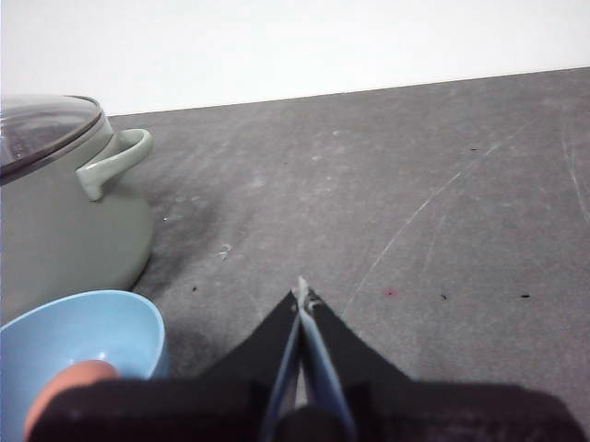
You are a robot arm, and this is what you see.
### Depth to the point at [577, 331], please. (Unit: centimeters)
25.5 cm

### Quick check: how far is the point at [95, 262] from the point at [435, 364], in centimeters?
23.7 cm

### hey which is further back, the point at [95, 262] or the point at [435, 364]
the point at [95, 262]

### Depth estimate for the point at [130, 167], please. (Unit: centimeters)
29.2 cm

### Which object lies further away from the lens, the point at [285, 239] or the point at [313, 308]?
the point at [285, 239]

